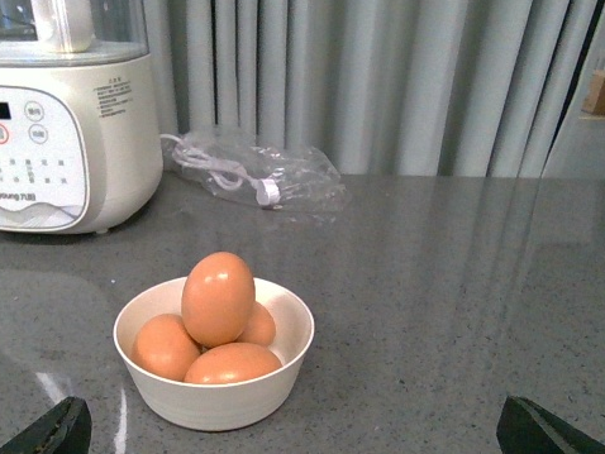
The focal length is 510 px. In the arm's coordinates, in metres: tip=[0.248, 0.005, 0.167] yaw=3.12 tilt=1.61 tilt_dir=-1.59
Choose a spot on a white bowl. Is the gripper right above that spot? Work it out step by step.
White bowl: pixel (219, 398)
Going straight down, the gripper lands: below the image
Error right in the image ~ -0.024 m
Error up in the image ~ 0.130 m
Image right, in the arm's axes = (cos(yaw), sin(yaw)) = (cos(3.12), sin(3.12)) = (-1.000, 0.022)
Image up, in the arm's axes = (-sin(yaw), cos(yaw)) = (-0.022, -1.000)
Move = error right * image right + error up * image up = -0.024 * (-1.000, 0.022) + 0.130 * (-0.022, -1.000) = (0.021, -0.131) m
Target = tip + move = (0.248, 0.005) + (0.021, -0.131) = (0.269, -0.126) m
Distance to move = sqrt(0.021**2 + (-0.131)**2) = 0.133 m
Lined up (within 0.02 m)? 0.133 >= 0.02, so no
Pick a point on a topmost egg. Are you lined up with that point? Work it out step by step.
Topmost egg: pixel (219, 299)
Going straight down, the gripper lands: below the image
Error right in the image ~ -0.024 m
Error up in the image ~ 0.171 m
Image right, in the arm's axes = (cos(yaw), sin(yaw)) = (cos(3.12), sin(3.12)) = (-1.000, 0.022)
Image up, in the arm's axes = (-sin(yaw), cos(yaw)) = (-0.022, -1.000)
Move = error right * image right + error up * image up = -0.024 * (-1.000, 0.022) + 0.171 * (-0.022, -1.000) = (0.020, -0.172) m
Target = tip + move = (0.248, 0.005) + (0.020, -0.172) = (0.268, -0.167) m
Distance to move = sqrt(0.020**2 + (-0.172)**2) = 0.173 m
Lined up (within 0.02 m)? 0.173 >= 0.02, so no
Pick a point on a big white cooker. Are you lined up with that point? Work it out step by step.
Big white cooker: pixel (42, 141)
Going straight down, the gripper lands: below the image
Error right in the image ~ -0.187 m
Error up in the image ~ 0.375 m
Image right, in the arm's axes = (cos(yaw), sin(yaw)) = (cos(3.12), sin(3.12)) = (-1.000, 0.022)
Image up, in the arm's axes = (-sin(yaw), cos(yaw)) = (-0.022, -1.000)
Move = error right * image right + error up * image up = -0.187 * (-1.000, 0.022) + 0.375 * (-0.022, -1.000) = (0.179, -0.379) m
Target = tip + move = (0.248, 0.005) + (0.179, -0.379) = (0.427, -0.374) m
Distance to move = sqrt(0.179**2 + (-0.379)**2) = 0.419 m
Lined up (within 0.02 m)? 0.419 >= 0.02, so no
